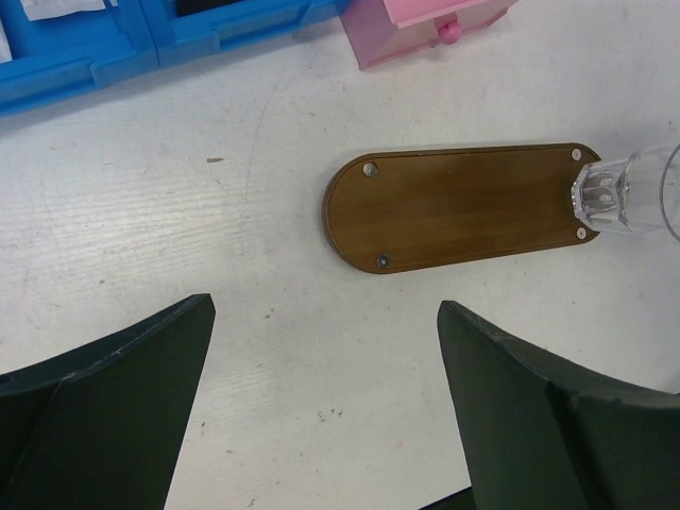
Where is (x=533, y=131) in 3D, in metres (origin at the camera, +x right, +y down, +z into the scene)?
(0.201, -0.132, 0.426)

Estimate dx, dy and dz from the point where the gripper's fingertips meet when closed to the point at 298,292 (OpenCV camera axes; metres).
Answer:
(-0.028, 0.010, 0.201)

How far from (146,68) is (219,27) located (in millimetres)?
59

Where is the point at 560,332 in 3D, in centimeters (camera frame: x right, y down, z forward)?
(23.6, 7.7, 44.0)

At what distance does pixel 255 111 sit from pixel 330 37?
0.10 metres

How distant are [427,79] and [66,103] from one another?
0.978ft

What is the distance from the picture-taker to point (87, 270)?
0.990 ft

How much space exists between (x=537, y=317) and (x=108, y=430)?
1.406 feet

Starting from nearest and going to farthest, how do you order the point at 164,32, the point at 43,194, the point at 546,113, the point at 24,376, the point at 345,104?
the point at 24,376 → the point at 164,32 → the point at 43,194 → the point at 345,104 → the point at 546,113

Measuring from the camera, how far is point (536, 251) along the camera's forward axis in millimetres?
428

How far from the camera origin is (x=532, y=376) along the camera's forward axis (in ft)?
0.26

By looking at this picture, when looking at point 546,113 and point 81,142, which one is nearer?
point 81,142

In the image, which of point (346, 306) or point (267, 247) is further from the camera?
point (346, 306)

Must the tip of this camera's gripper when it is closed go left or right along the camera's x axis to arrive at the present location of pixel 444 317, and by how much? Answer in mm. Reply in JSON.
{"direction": "right", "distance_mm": 41}

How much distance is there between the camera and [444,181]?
1.190 feet

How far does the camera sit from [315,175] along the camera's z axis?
354mm

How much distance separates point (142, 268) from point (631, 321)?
20.18 inches

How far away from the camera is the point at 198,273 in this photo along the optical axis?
0.33m

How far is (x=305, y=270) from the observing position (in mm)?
353

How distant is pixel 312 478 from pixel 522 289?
0.886ft

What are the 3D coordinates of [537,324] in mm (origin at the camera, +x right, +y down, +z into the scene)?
(206, 67, 430)

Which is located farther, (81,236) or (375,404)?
(375,404)

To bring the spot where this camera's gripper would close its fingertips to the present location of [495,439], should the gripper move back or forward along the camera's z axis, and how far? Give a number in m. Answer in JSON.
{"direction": "back", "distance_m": 0.054}

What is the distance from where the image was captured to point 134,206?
12.25 inches

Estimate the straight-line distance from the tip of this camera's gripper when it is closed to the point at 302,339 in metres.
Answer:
0.21

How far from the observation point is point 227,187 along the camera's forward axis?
332mm

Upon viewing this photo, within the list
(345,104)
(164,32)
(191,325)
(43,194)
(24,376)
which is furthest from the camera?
(345,104)
